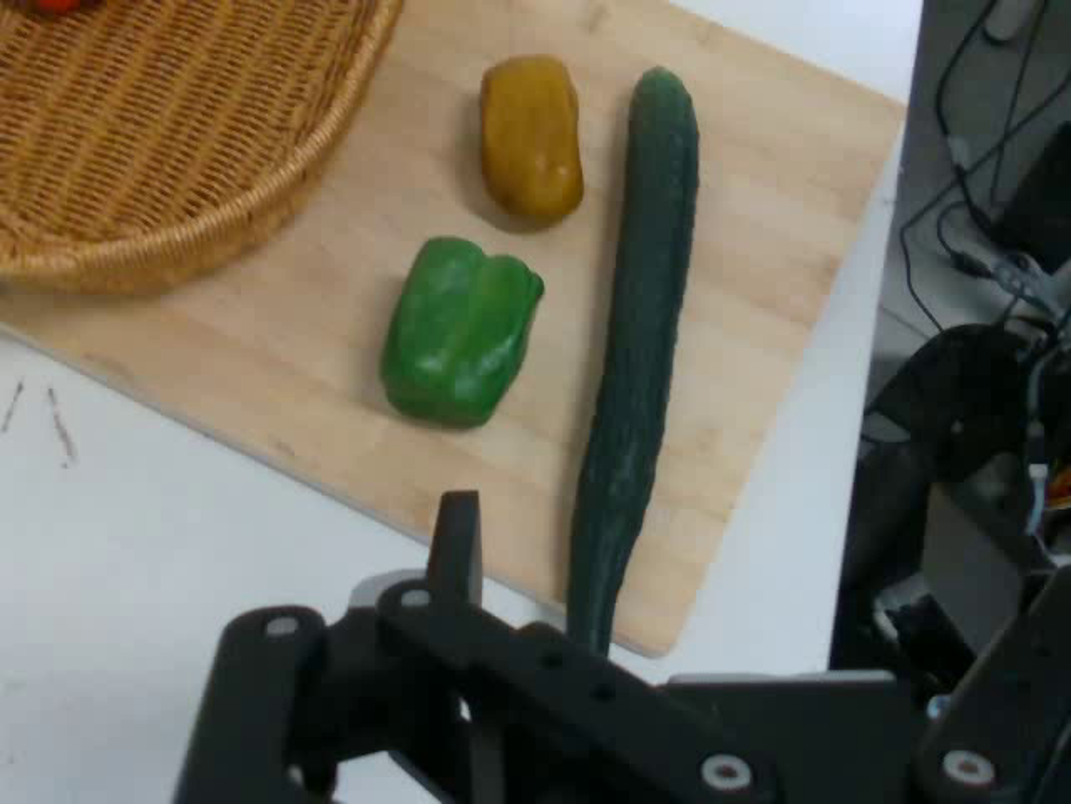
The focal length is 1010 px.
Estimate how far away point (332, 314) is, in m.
0.51
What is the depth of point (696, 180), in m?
0.53
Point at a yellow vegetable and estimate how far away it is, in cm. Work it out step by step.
Location: (531, 138)
Edge pixels: (524, 56), (535, 227)
Apparent size = √((535 - 524)² + (227 - 56)²) = 171 px
Actual size ≈ 8.9 cm
Distance from the camera = focal length × actual size / apparent size = 1010 × 8.9 / 171 = 52.6 cm
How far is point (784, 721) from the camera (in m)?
0.11
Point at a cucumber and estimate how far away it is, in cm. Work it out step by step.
Location: (636, 352)
Edge pixels: (604, 358), (672, 367)
Apparent size = √((672 - 604)² + (367 - 358)²) = 69 px
Actual size ≈ 3.3 cm
Distance from the camera = focal length × actual size / apparent size = 1010 × 3.3 / 69 = 48.3 cm
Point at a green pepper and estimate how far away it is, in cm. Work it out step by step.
Location: (461, 327)
Edge pixels: (432, 422), (483, 254)
Apparent size = √((483 - 432)² + (422 - 254)²) = 176 px
Actual size ≈ 8.2 cm
Distance from the camera = focal length × actual size / apparent size = 1010 × 8.2 / 176 = 47.1 cm
